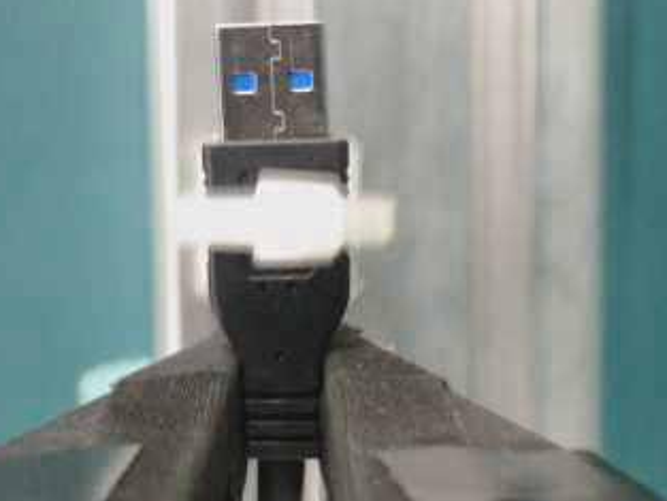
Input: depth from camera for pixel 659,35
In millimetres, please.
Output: 219 mm
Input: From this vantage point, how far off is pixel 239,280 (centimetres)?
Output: 13.4 cm
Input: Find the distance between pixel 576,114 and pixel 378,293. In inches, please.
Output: 1.4 in
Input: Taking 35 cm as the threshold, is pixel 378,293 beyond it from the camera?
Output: no
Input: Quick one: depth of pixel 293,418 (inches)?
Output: 5.5 in
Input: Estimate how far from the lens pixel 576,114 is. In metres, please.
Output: 0.187 m
